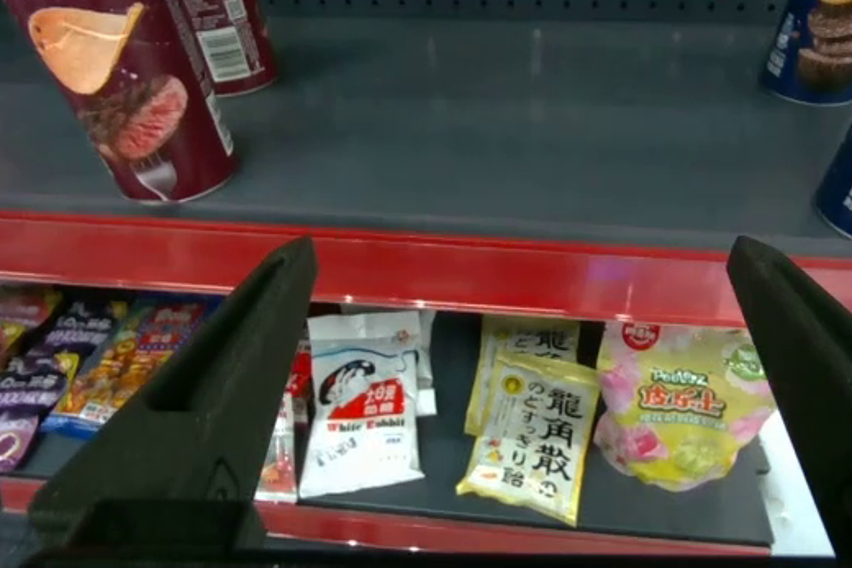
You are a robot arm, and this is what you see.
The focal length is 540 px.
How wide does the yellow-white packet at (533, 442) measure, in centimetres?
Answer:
12.6 cm
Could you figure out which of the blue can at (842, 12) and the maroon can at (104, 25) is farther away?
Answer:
the blue can
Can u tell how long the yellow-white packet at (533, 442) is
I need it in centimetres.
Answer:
19.0 cm
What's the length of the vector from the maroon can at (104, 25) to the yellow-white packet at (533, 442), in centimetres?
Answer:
55.9 cm
